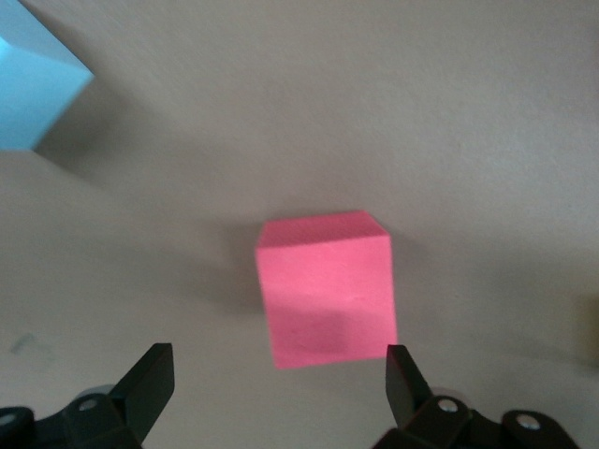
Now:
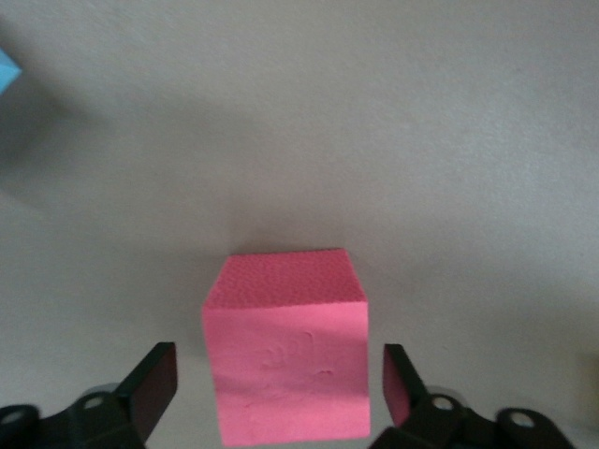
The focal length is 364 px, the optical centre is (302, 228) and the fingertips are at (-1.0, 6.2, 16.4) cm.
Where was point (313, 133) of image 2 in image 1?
[332, 112]
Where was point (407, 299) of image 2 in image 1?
[421, 253]
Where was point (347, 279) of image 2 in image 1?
[370, 225]
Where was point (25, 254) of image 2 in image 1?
[95, 230]
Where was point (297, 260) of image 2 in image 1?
[326, 219]
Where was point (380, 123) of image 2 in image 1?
[388, 101]
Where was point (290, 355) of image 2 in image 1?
[328, 285]
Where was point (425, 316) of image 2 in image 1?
[437, 268]
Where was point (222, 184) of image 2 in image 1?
[258, 159]
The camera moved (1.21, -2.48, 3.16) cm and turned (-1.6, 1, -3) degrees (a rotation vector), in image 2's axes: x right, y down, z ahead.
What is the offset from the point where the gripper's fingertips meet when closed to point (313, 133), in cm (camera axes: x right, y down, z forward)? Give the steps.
Same point in image 1: (332, 112)
Lens distortion: small
With the camera's turn undone = (332, 112) rotated by (1.6, -1, 3) degrees = (332, 102)
Disparity in y = 102 − 133 = -31 px
Pixels from centre = 102 − 228 = -126 px
Depth = (focal length × move down − pixels from centre × move ahead) ÷ disparity = (364 × (-2.48) − (-126) × 3.16) ÷ (-31) = (-902.72 − (-398.16)) ÷ (-31) = -504.56 ÷ (-31) = 16.3 cm
Right of the camera = (x − centre x) × depth ÷ focal length = (313 − 302) × 16.3 ÷ 364 = 0.5 cm
Down from the camera = (y − centre y) × depth ÷ focal length = (133 − 228) × 16.3 ÷ 364 = -4.3 cm
From the fingertips = (right, down, depth) − fingertips = (0.5, -4.3, 16.3) − (-1.0, 6.2, 16.4) = (1.5, -10.5, -0.1) cm
Is that point where the fingertips would close? no
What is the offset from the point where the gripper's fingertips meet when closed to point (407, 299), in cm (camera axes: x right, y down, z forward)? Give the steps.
Same point in image 1: (421, 253)
Lens distortion: small
With the camera's turn undone = (421, 253) rotated by (1.6, -1, 3) degrees = (413, 249)
Disparity in y = 249 − 299 = -50 px
Pixels from centre = 249 − 228 = 21 px
Depth = (focal length × move down − pixels from centre × move ahead) ÷ disparity = (364 × (-2.48) − 21 × 3.16) ÷ (-50) = (-902.72 − 66.36) ÷ (-50) = -969.08 ÷ (-50) = 19.4 cm
Right of the camera = (x − centre x) × depth ÷ focal length = (407 − 302) × 19.4 ÷ 364 = 5.6 cm
Down from the camera = (y − centre y) × depth ÷ focal length = (299 − 228) × 19.4 ÷ 364 = 3.8 cm
From the fingertips = (right, down, depth) − fingertips = (5.6, 3.8, 19.4) − (-1.0, 6.2, 16.4) = (6.6, -2.4, 3.0) cm
Is that point where the fingertips would close? no
